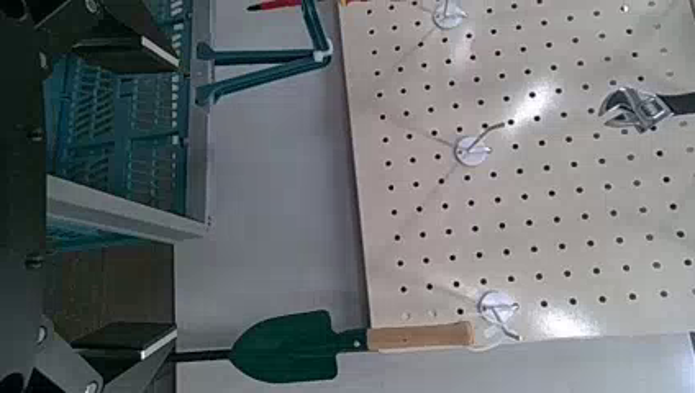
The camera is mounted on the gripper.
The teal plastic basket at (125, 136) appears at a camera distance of 31.3 cm.
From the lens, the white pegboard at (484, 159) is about 40.3 cm away.
